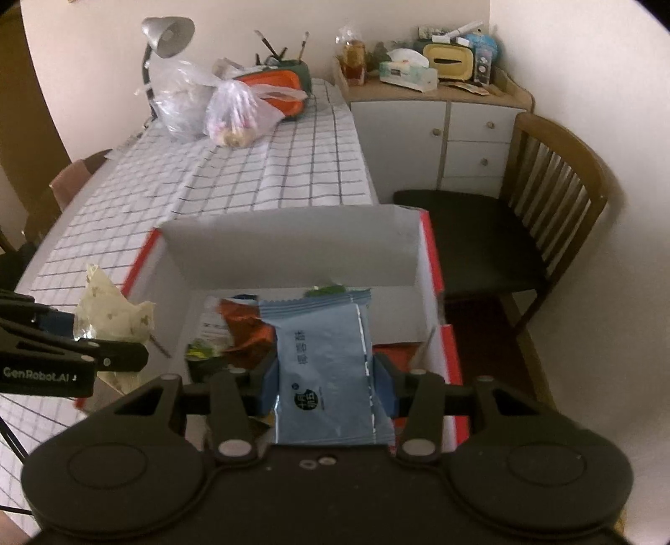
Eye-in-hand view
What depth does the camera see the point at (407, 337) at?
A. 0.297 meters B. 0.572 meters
A. 0.297 meters
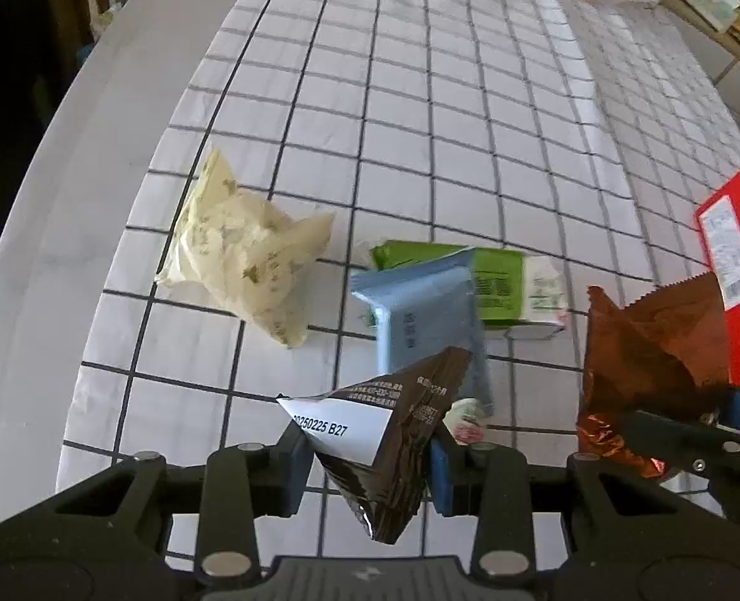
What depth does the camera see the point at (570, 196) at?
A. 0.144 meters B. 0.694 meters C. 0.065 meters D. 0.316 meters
D. 0.316 meters
